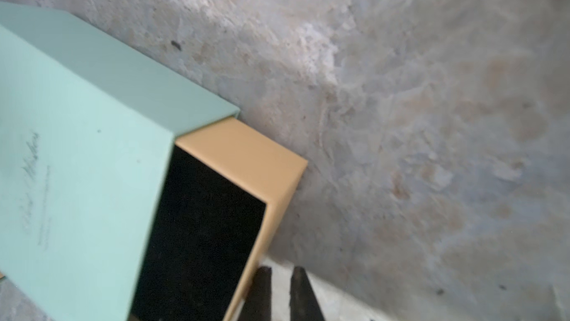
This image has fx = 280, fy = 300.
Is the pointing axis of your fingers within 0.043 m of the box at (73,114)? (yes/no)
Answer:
No
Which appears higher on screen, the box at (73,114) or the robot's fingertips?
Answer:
In the photo, the box at (73,114) appears higher than the robot's fingertips.
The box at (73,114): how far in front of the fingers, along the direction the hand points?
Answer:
1.2 cm more.
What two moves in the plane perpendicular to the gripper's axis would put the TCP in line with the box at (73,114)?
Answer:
You'd move 6.3 cm left and 5.3 cm up.
